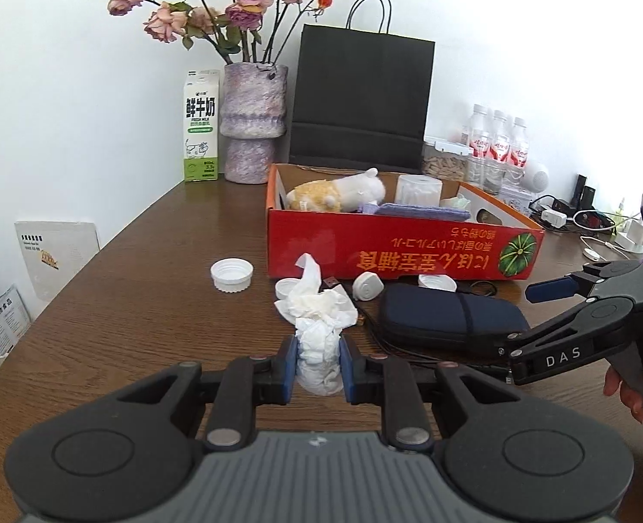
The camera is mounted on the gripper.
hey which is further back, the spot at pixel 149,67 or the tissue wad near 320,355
The spot at pixel 149,67
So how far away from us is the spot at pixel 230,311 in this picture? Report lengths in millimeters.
~275 millimeters
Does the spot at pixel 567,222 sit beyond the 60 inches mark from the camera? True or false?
False
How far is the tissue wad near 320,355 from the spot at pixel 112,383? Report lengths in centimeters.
~16.7 centimeters
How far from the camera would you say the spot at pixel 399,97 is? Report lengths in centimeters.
~53.5 centimeters
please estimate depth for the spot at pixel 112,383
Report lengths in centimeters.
~18.6 centimeters
